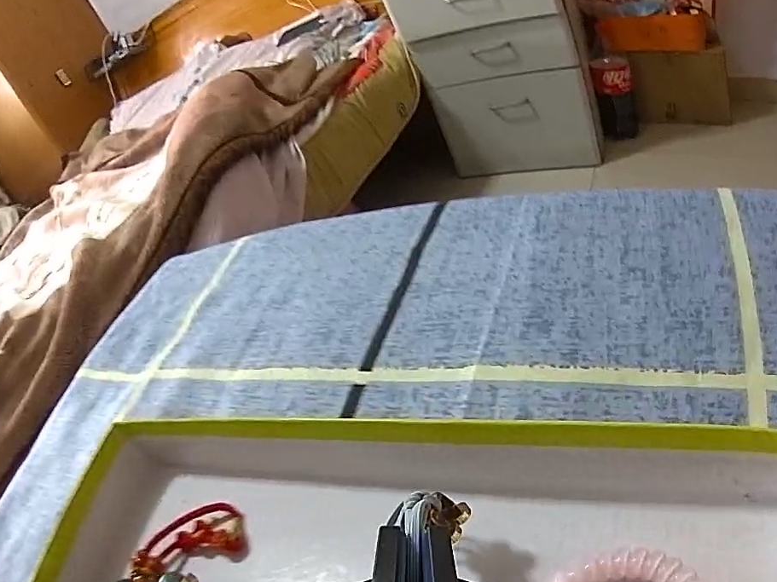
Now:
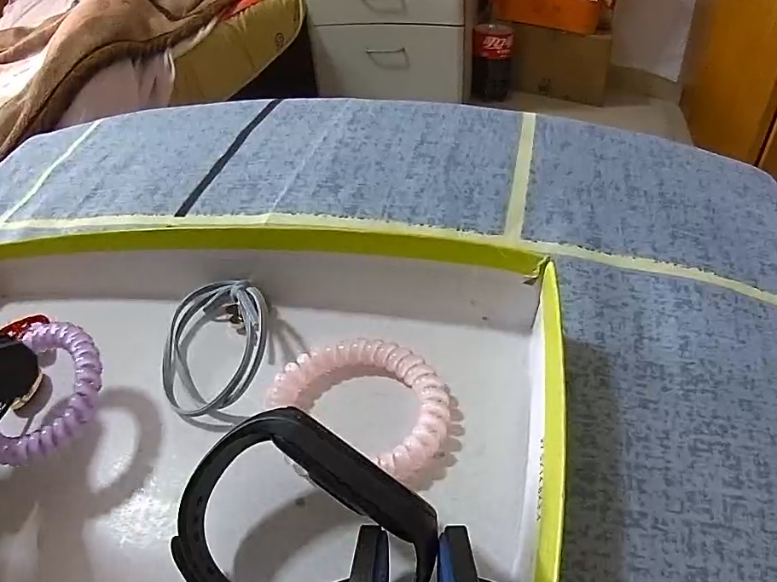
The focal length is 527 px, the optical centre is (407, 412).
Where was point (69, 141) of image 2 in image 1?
[212, 266]
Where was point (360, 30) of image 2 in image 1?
[479, 87]
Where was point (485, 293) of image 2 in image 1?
[755, 477]
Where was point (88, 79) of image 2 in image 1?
[216, 181]
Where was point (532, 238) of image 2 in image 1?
[776, 371]
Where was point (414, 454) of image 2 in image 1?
out of view
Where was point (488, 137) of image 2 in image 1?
[694, 232]
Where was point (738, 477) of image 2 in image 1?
out of view
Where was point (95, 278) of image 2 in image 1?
[282, 463]
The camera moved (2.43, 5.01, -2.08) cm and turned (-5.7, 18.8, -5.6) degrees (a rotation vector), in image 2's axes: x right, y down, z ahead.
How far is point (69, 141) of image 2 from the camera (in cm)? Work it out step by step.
Same point in image 1: (212, 266)
Lens distortion: too large to triangulate
Depth by eye ≈ 29.6 cm
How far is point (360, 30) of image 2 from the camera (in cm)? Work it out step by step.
Same point in image 1: (479, 87)
Lens distortion: too large to triangulate
Depth by eye ≈ 100.5 cm
